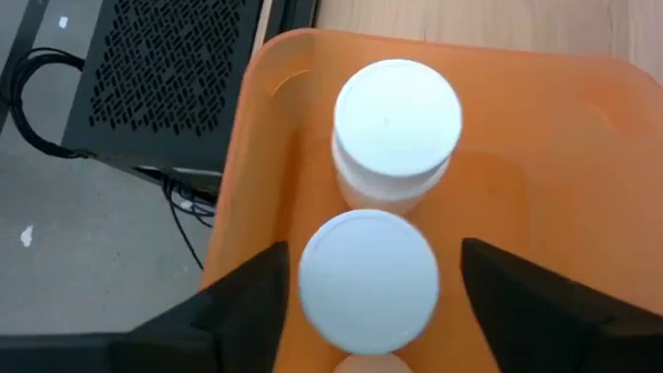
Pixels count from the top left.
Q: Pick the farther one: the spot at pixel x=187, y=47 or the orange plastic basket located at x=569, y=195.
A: the spot at pixel x=187, y=47
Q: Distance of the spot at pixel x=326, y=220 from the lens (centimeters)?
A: 16.0 centimeters
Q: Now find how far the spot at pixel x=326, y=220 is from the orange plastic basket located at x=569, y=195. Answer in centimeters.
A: 10.8 centimeters
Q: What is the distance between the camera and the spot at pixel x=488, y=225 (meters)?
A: 0.158 meters
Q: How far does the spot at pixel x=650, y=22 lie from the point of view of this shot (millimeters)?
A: 175 millimeters
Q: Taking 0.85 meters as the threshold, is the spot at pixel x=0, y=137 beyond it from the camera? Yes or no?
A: yes
